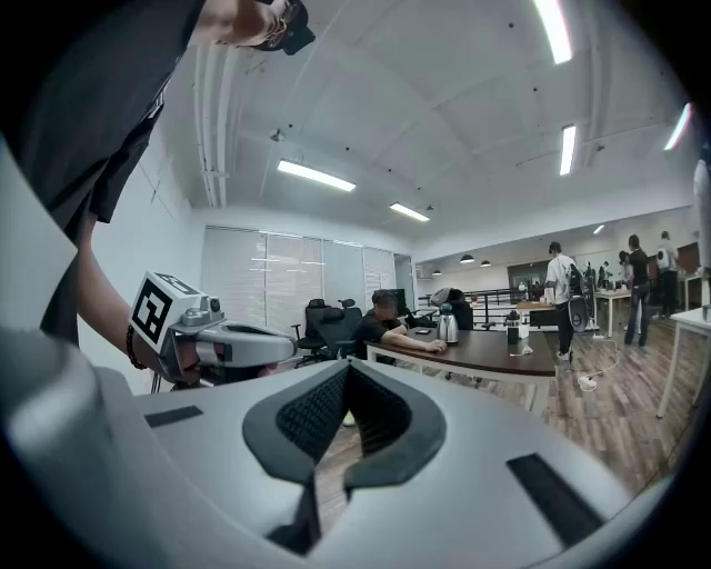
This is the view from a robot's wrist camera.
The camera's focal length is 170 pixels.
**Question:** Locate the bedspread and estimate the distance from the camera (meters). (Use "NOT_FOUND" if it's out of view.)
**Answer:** NOT_FOUND

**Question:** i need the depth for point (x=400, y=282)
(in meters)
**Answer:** About 5.08 m.

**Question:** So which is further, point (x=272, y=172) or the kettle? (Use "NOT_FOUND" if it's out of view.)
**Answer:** Point (x=272, y=172).

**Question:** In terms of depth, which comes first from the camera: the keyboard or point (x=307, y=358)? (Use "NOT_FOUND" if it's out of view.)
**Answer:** NOT_FOUND

